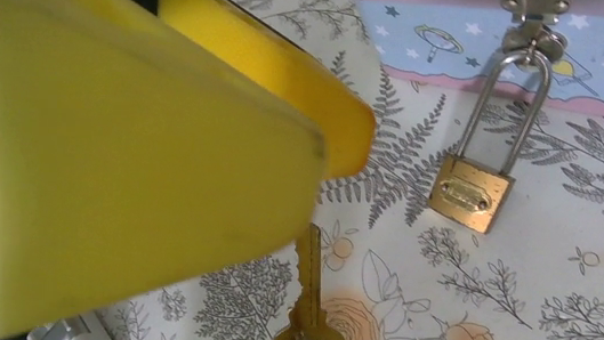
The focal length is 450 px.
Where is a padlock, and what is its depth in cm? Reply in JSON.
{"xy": [470, 192], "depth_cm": 18.7}
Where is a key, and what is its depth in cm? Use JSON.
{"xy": [308, 332], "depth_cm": 9.6}
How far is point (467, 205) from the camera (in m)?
0.189
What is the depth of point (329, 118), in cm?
9.9
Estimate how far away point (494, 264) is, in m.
0.190
